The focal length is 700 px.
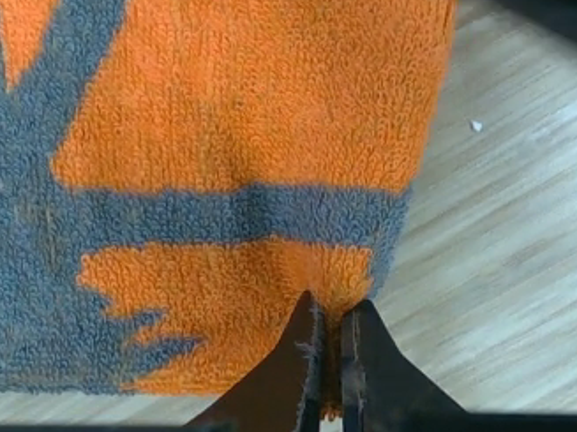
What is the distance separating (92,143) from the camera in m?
0.15

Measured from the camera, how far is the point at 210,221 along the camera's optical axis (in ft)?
0.49

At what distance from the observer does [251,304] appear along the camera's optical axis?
15.0 cm

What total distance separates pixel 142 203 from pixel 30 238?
2.5cm

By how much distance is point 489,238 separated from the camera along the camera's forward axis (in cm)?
15.3

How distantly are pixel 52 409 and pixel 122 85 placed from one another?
8.1 centimetres

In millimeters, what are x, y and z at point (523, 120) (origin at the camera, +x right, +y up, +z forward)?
(51, 21, 148)

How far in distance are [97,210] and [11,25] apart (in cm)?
4.1

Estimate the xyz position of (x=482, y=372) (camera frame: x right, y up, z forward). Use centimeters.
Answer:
(4.6, -3.7, 15.8)

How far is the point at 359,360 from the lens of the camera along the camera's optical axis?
0.10 meters

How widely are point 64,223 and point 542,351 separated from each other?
0.11 metres

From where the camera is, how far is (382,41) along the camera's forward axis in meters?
0.14

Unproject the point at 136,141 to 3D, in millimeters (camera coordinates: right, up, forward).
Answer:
(-31, 15, 147)

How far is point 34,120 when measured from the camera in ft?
0.49

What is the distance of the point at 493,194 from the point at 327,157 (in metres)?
0.04

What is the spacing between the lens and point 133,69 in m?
0.14

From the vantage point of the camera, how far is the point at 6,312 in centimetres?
15.7

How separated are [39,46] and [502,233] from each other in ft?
0.35
